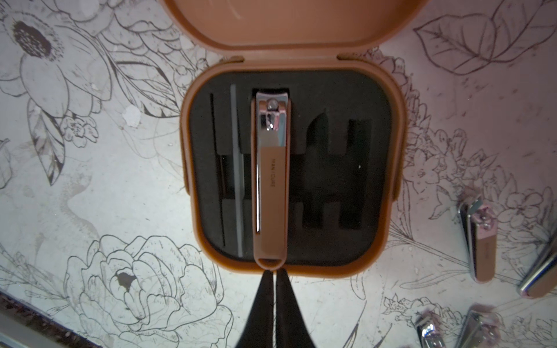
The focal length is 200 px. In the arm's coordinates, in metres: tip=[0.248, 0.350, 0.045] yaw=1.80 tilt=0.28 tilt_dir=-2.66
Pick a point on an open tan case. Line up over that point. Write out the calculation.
Open tan case: pixel (398, 180)
Going straight down, the gripper lands at: (276, 265)
Error right in the picture ≈ 0.061 m
Error up in the picture ≈ 0.044 m
Picture right, in the arm's axes = (cos(yaw), sin(yaw)) = (cos(1.80), sin(1.80)) = (-0.227, 0.974)
Picture up, in the arm's axes = (-sin(yaw), cos(yaw)) = (-0.974, -0.227)
Move = error right * picture right + error up * picture up = 0.061 * (-0.227, 0.974) + 0.044 * (-0.974, -0.227) = (-0.057, 0.049) m
Goal = tip + move = (0.248, 0.350) + (-0.057, 0.049) = (0.191, 0.399) m
Length of the move = sqrt((-0.057)^2 + 0.049^2) = 0.075 m
Already lined up (within 0.02 m)? 0.075 >= 0.02, so no
